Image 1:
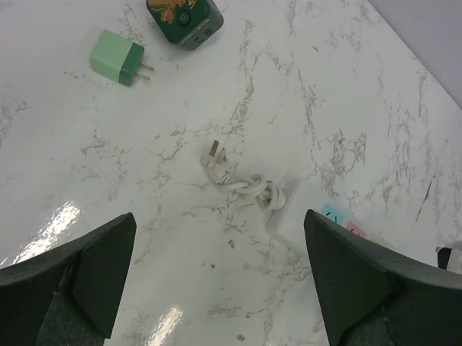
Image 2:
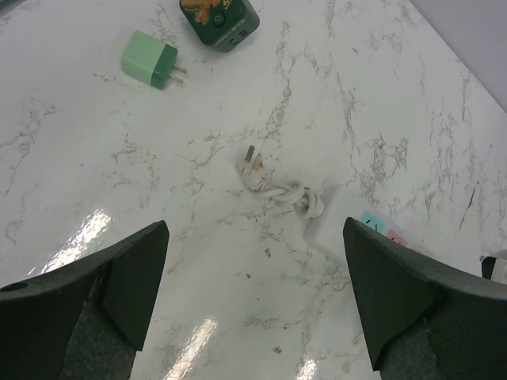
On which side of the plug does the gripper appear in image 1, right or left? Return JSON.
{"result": "right"}
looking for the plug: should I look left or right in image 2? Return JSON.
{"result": "left"}
